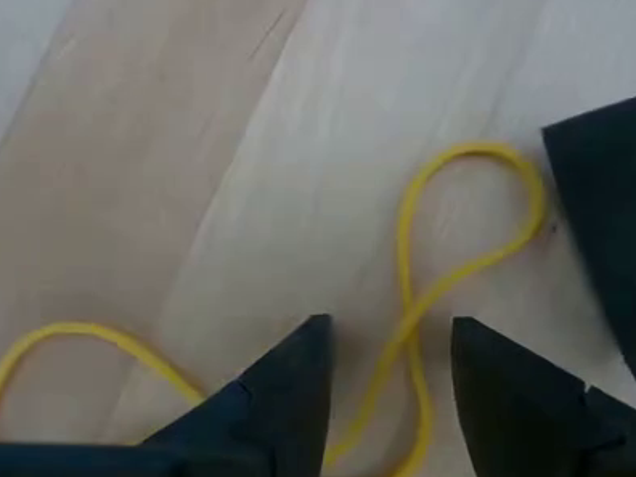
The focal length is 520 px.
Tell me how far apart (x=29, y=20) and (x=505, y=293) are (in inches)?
4.38

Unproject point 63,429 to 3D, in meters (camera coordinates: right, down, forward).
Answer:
(-0.050, 0.038, 0.102)

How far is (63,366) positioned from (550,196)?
0.102 m

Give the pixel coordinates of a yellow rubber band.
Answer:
(411,318)

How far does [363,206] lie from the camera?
0.103 metres

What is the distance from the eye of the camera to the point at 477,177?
10.3 cm

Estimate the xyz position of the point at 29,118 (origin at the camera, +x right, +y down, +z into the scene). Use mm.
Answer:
(-59, -24, 107)

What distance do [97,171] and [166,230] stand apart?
19 mm

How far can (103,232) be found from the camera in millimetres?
105

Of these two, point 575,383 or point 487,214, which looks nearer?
point 575,383

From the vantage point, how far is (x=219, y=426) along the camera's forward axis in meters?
0.062

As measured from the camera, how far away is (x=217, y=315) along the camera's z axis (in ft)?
0.337

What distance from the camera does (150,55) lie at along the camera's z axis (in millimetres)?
107

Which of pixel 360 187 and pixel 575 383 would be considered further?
pixel 360 187

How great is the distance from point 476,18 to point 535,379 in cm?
7.2

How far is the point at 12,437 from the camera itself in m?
0.102

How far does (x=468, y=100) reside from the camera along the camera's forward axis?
0.104 metres
